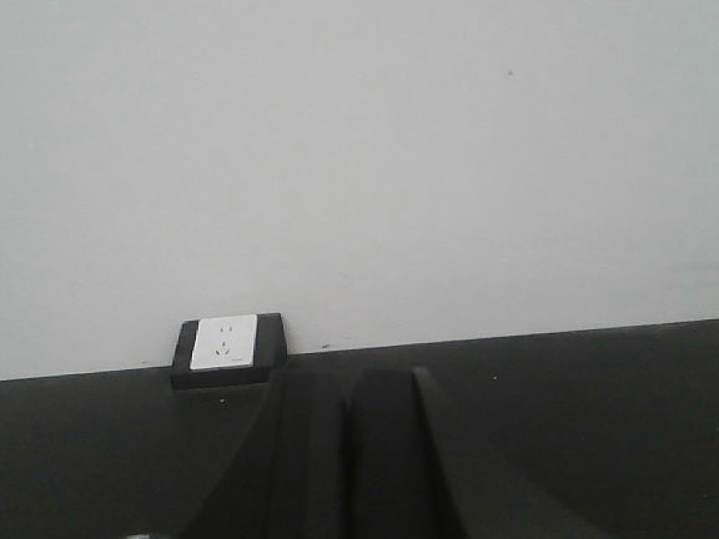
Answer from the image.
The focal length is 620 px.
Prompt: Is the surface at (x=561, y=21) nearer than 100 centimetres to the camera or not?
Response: yep

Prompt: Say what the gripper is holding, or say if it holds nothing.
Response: Nothing visible

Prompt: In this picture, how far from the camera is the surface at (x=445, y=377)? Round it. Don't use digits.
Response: seventy-nine centimetres

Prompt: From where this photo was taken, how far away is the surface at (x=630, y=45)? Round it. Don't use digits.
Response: seventy-nine centimetres

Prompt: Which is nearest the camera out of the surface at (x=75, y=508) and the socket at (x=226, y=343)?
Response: the surface at (x=75, y=508)

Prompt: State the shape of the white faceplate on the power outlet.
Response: Roughly square

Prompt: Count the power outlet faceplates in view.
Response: One

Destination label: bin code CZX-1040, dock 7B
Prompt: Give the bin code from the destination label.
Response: CZX-1040

